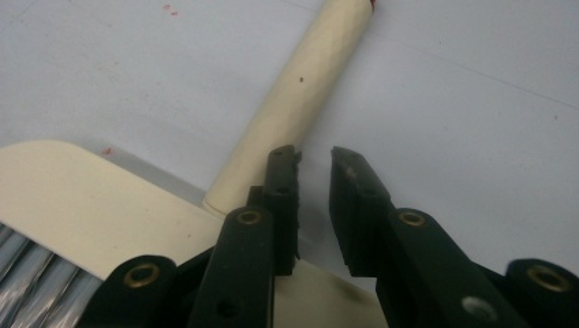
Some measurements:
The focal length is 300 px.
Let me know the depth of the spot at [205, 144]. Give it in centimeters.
12.6 centimeters
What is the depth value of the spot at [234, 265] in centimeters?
5.5 centimeters
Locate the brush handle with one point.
[301, 88]
